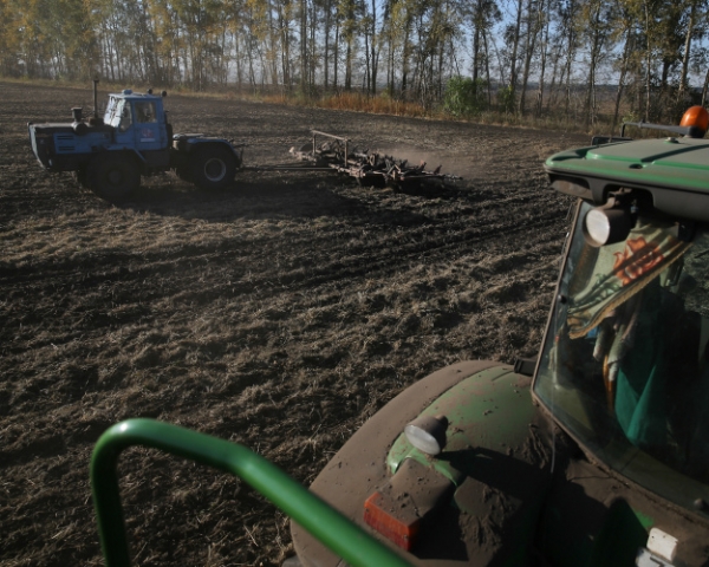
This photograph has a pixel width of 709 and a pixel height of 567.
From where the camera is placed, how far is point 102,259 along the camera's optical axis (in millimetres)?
7133

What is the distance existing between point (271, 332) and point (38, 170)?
30.4 ft

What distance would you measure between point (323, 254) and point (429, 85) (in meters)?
29.1

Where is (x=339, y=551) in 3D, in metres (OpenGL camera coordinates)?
(-0.02, -0.40, -0.88)

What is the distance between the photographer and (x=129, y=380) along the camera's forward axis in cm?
446

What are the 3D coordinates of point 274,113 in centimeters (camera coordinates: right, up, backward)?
(-340, 722, -2538)

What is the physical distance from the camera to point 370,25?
37.9 m

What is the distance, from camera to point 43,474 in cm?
343

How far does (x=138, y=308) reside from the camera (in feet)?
19.0

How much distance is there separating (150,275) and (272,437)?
349 cm

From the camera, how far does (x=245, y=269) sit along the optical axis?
693 centimetres

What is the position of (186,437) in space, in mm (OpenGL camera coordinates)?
(-319, -292, -1127)

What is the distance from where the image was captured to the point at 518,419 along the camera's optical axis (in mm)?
2154

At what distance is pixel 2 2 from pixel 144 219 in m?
54.8

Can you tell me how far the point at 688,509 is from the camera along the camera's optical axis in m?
1.67

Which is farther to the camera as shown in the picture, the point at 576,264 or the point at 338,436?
the point at 338,436

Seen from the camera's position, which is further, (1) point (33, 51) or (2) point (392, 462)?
(1) point (33, 51)

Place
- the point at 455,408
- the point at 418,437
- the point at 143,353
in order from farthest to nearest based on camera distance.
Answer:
the point at 143,353 → the point at 455,408 → the point at 418,437

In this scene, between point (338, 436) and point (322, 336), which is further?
point (322, 336)

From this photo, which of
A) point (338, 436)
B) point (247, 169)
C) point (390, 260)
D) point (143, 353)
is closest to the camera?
point (338, 436)

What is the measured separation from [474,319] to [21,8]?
57666mm

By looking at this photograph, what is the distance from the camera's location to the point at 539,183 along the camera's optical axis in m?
12.4

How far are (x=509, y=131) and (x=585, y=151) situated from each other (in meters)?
21.2
